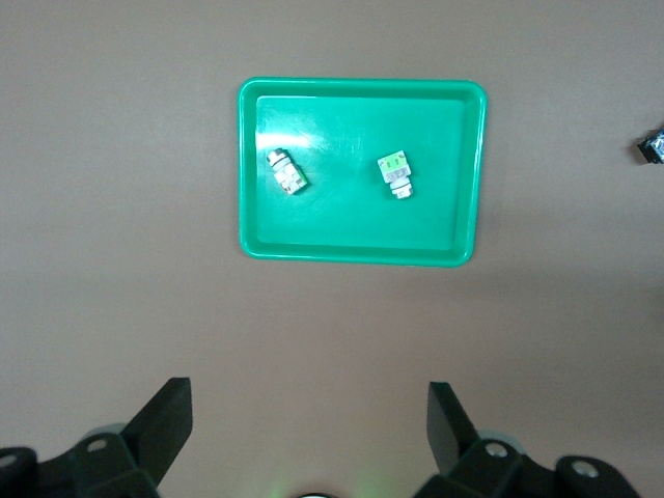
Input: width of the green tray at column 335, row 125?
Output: 0.336 m
